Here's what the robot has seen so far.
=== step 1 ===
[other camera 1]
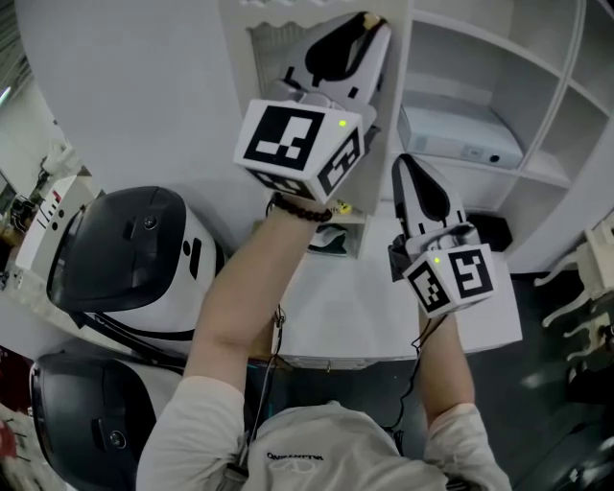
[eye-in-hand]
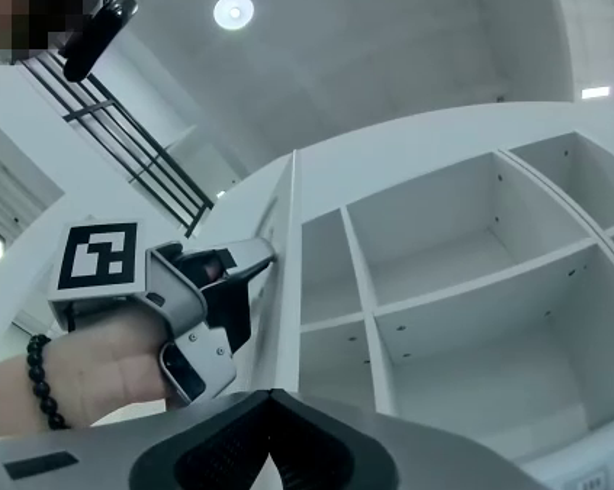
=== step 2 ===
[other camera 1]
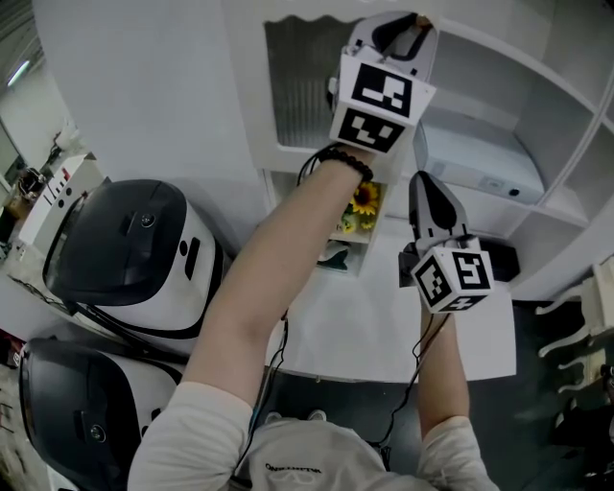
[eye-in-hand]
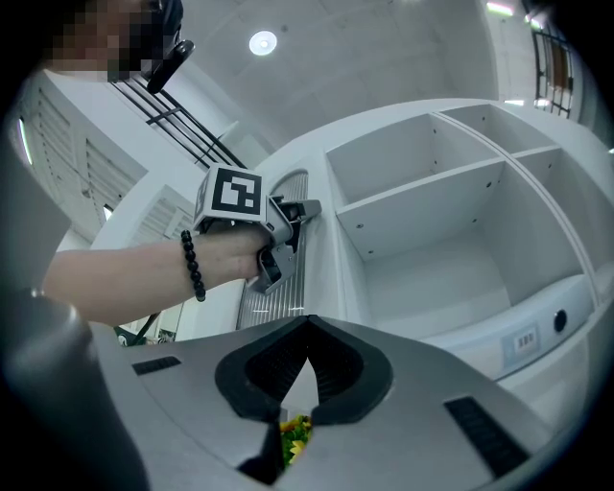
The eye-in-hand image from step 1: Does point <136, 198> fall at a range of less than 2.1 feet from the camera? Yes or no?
no
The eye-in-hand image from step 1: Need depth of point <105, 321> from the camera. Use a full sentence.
The camera is separated from point <105, 321> by 0.3 feet.
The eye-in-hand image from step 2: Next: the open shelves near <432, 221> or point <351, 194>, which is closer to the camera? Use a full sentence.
Of the two, the open shelves near <432, 221> and point <351, 194>, the one nearest the camera is the open shelves near <432, 221>.
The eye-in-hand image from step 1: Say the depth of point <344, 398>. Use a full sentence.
The range from the camera to point <344, 398> is 1.4 feet.
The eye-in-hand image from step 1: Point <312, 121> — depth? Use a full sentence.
The estimated depth of point <312, 121> from the camera is 13.8 feet.
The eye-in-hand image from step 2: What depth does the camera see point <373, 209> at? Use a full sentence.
Relative to the camera, point <373, 209> sits at a depth of 0.9 feet.
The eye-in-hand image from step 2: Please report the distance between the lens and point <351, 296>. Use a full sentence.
The camera sees point <351, 296> at a depth of 0.7 feet.
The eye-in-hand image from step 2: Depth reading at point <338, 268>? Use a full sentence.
Along the camera's viewing axis, point <338, 268> is 0.7 feet out.
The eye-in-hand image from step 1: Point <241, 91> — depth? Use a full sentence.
From where the picture was taken, point <241, 91> is about 12.2 feet away.
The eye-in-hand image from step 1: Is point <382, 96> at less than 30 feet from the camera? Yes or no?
yes
